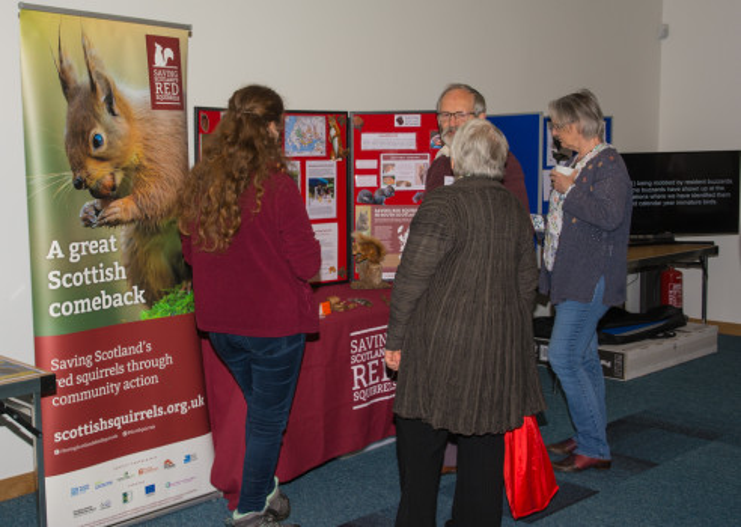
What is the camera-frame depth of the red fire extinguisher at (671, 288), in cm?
590.2
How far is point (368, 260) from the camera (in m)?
3.590
